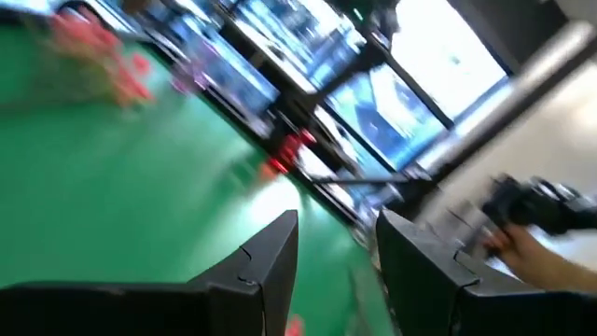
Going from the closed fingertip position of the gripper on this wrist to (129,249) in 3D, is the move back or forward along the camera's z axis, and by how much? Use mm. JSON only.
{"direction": "forward", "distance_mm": 157}

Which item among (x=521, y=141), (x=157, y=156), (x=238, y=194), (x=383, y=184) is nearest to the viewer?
(x=157, y=156)

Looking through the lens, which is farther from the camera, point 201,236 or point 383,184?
point 383,184

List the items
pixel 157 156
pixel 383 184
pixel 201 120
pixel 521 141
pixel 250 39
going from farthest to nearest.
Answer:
pixel 521 141, pixel 250 39, pixel 383 184, pixel 201 120, pixel 157 156

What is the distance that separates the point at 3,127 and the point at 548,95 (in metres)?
0.92

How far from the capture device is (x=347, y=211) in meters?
0.82

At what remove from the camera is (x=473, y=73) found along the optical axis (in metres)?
3.33

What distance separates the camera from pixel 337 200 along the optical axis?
0.83 m

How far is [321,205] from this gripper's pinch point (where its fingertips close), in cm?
65.0

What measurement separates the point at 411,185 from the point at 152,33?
72.6cm

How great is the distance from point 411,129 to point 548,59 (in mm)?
1450

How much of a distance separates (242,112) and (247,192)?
0.32 metres

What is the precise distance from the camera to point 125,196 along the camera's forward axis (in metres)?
0.31

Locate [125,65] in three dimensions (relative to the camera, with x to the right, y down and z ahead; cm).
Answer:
(-26.6, -15.9, 45.2)

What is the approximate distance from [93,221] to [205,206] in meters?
0.15

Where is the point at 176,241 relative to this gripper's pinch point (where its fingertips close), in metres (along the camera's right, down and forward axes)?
(-0.141, 0.055, 0.207)

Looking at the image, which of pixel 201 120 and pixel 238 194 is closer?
pixel 238 194

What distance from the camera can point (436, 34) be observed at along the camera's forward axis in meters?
3.27

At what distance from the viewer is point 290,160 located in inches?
29.35

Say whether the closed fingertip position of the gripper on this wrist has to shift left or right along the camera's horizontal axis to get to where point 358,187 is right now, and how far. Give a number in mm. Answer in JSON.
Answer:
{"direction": "right", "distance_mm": 137}

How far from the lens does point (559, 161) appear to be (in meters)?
3.08

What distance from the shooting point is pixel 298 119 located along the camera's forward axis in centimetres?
71.4

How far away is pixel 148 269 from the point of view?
0.27 metres

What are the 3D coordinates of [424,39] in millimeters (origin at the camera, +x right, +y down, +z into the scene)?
(1363, -1447, 3310)

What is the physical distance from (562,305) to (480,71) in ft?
13.05

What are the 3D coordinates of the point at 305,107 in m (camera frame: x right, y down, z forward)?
(0.010, -0.149, 0.717)

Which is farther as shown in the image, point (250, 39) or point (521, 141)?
point (521, 141)
